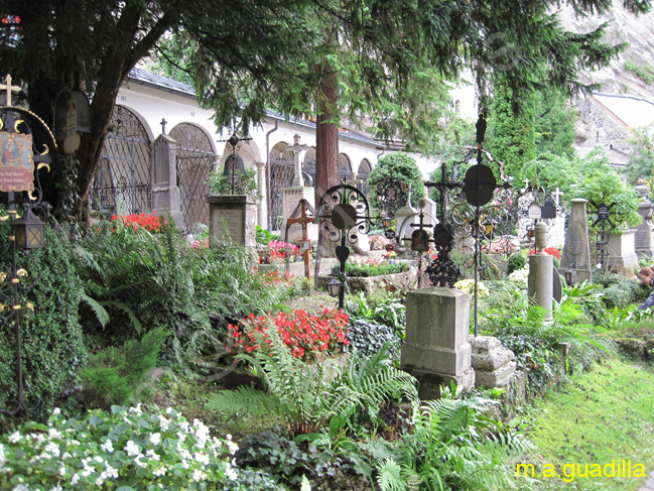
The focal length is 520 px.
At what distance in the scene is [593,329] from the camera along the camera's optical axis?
6.92m

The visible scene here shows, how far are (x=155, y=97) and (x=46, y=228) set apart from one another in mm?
12691

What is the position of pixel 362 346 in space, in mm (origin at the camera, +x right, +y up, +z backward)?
(364, -1040, -5418)

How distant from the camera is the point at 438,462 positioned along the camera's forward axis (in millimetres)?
3559

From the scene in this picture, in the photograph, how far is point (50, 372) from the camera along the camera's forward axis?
3.19m

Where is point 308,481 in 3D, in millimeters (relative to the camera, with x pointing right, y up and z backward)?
(-105, -1362, -3033)

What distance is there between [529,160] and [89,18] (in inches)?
968

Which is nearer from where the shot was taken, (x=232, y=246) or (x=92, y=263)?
(x=92, y=263)

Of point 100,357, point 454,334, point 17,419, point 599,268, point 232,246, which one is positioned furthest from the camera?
point 599,268

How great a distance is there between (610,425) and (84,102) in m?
5.83

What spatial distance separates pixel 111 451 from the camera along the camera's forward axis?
2.51 m

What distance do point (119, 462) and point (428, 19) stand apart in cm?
351

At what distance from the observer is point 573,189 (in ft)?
47.6

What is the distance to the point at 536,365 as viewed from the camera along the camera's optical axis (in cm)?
559

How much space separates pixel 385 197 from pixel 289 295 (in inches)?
539

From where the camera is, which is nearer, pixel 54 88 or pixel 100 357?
pixel 100 357

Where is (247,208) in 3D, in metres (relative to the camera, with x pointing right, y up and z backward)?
(-1.38, 0.64, -9.07)

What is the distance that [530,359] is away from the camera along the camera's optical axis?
5.64 metres

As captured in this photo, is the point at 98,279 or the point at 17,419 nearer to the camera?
the point at 17,419

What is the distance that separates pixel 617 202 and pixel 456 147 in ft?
66.4

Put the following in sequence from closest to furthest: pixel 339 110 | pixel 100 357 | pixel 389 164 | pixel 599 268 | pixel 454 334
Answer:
pixel 100 357 < pixel 454 334 < pixel 339 110 < pixel 599 268 < pixel 389 164

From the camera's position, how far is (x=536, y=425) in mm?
4760

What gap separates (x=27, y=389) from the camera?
3104 mm
